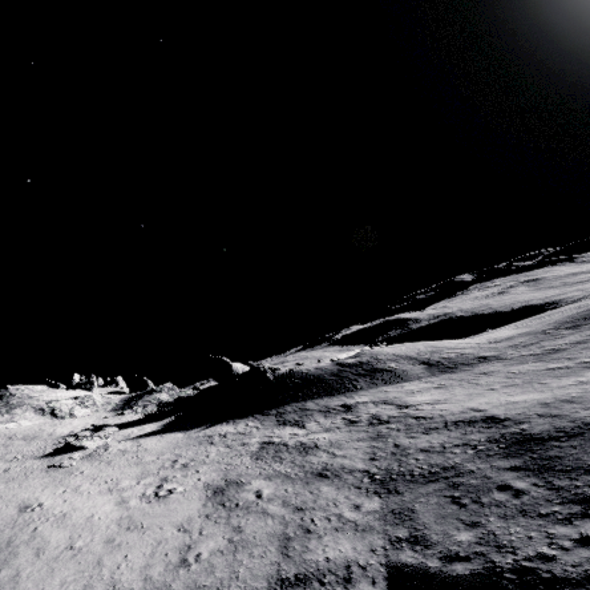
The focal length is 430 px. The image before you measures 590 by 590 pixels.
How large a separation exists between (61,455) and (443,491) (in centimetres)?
2467

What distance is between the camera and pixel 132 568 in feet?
37.8

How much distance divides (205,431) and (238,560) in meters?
18.5

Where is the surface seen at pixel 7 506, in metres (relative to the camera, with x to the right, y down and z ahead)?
(-12.72, 9.45, 17.91)

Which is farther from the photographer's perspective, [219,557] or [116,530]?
[116,530]

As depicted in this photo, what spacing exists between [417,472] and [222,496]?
736cm

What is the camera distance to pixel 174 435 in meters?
28.6

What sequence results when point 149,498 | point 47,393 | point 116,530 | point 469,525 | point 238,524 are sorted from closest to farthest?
point 469,525 → point 238,524 → point 116,530 → point 149,498 → point 47,393

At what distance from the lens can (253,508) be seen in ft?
45.5

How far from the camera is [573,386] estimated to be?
16976mm

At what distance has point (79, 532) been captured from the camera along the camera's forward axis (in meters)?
14.5

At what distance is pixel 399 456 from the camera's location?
607 inches

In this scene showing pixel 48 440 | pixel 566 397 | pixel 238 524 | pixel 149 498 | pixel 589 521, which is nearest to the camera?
pixel 589 521

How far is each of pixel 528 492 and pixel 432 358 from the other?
76.2 ft

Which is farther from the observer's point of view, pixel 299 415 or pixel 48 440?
pixel 48 440

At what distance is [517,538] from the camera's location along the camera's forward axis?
819cm

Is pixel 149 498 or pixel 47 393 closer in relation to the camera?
pixel 149 498

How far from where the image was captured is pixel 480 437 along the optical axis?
14.6 metres

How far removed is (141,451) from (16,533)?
10290 millimetres

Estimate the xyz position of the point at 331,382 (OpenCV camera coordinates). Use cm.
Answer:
(273, 673, 3165)

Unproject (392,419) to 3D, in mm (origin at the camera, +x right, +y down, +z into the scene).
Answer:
(4907, 6372, 21074)

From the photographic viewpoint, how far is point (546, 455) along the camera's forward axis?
11.4 m

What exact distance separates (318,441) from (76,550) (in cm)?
1121
